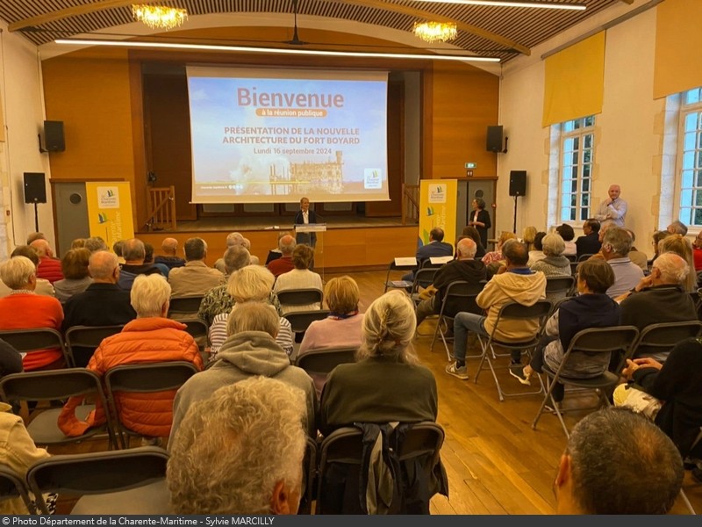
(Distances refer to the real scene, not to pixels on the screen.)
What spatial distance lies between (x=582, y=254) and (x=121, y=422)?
18.3ft

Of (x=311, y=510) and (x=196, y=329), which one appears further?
(x=196, y=329)

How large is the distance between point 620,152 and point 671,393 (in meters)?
6.60

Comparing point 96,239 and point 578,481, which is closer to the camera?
point 578,481

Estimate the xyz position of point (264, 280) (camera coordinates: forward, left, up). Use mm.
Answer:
(2967, 513, -102)

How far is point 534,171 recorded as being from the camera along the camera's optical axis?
33.7ft

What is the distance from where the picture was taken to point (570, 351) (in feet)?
10.2

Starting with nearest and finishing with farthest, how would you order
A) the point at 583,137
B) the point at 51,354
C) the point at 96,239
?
1. the point at 51,354
2. the point at 96,239
3. the point at 583,137

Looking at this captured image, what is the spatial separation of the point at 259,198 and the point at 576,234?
6.17 metres

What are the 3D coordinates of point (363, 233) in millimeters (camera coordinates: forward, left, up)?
(10516, -268, 637)

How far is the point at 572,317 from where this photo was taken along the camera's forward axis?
10.3 ft

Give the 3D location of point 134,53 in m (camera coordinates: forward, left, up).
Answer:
(9.89, 4.28, 4.16)

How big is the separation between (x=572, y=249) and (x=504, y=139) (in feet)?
14.9

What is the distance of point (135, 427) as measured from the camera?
2479 millimetres

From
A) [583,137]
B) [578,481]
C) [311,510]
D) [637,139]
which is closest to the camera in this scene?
[578,481]

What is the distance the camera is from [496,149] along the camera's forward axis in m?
11.1

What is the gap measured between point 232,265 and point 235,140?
6653 millimetres

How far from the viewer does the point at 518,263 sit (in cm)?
400

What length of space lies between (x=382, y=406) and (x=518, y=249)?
2.44 m

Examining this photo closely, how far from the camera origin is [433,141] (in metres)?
11.1

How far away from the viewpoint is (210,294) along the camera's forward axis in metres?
3.51

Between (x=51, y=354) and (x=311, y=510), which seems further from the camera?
(x=51, y=354)

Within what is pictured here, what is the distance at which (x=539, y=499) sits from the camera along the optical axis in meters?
2.57
